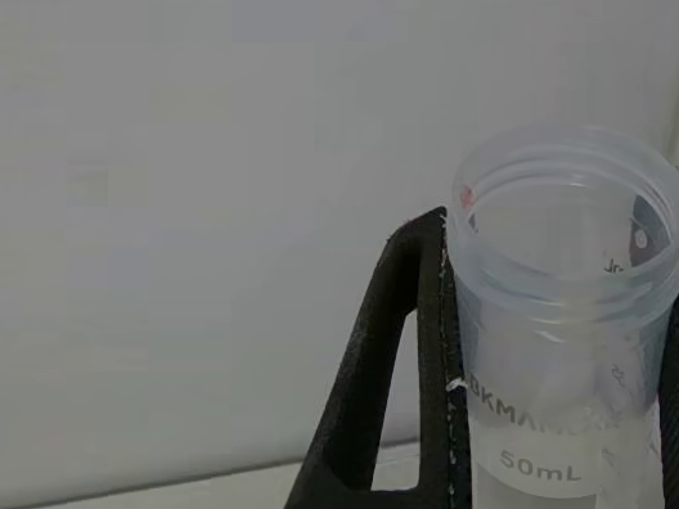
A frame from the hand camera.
Please report the distance between the lens and pixel <491, 126>.

Around 33.2 cm

Estimate how far from the lens pixel <113, 179> is.

Around 32.5 cm

Which is the far one, pixel <261, 133> or pixel <289, 294>?

Pixel <289, 294>

Quick one: depth of pixel <359, 144>?

Around 32.9 cm

Judge whether pixel <28, 482> lies more than 80 cm away from the camera.

No

what is distance between pixel <491, 126> and pixel <113, 179>

Around 14.4 cm

distance camera pixel <574, 37>

Around 31.1 cm

